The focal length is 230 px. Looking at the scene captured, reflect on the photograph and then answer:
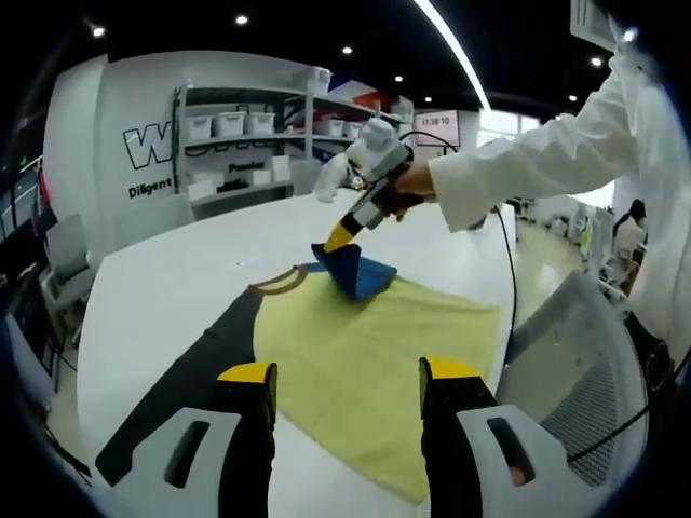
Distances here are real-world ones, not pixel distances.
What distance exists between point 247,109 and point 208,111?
21.11 inches

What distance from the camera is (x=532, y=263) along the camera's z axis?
7.470 feet

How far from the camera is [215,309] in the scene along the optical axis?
0.366 metres

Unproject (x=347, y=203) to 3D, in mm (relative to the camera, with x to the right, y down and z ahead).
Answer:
(-19, -285, 1152)

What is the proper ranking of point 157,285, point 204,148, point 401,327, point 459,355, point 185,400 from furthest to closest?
point 204,148 > point 157,285 > point 401,327 > point 459,355 > point 185,400

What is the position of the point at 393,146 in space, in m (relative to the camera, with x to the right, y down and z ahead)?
(0.057, -0.151, 0.276)

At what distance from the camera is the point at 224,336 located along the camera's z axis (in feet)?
1.004

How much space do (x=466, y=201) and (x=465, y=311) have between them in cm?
20.8

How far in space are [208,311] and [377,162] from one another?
0.379 m

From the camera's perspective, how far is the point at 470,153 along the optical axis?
26.2cm

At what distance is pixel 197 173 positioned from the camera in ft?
5.787

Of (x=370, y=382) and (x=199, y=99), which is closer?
(x=370, y=382)

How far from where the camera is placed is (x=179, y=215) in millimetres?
883

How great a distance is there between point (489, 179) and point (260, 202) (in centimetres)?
280.3

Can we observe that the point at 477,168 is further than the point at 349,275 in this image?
No

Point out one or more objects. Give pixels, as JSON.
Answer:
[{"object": "white table", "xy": [151, 291]}]

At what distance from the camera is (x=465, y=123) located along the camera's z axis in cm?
445.4

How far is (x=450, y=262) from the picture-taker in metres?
0.556
